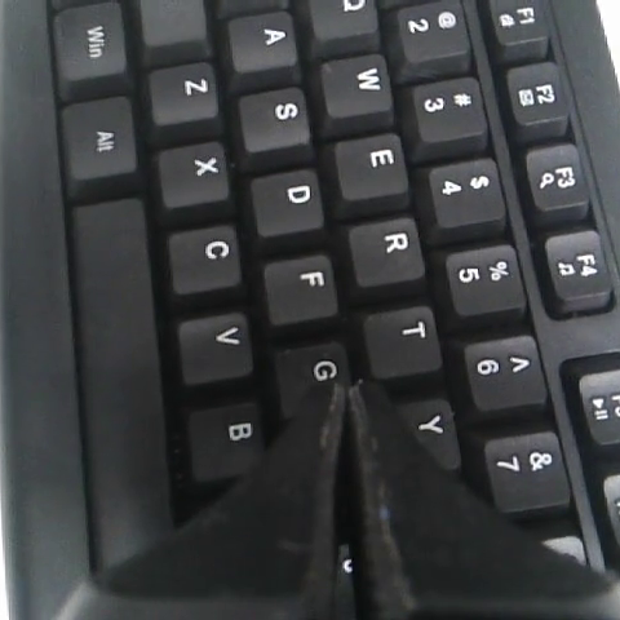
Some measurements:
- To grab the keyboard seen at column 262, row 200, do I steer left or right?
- left
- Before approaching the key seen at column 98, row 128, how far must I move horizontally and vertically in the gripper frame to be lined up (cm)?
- left by 5.4 centimetres; up by 5.6 centimetres
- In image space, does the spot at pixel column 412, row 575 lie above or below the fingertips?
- below
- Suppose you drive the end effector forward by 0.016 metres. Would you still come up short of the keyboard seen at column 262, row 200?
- yes
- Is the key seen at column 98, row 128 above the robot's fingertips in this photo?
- yes
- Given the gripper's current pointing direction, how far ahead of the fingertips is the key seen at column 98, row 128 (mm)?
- about 44 millimetres
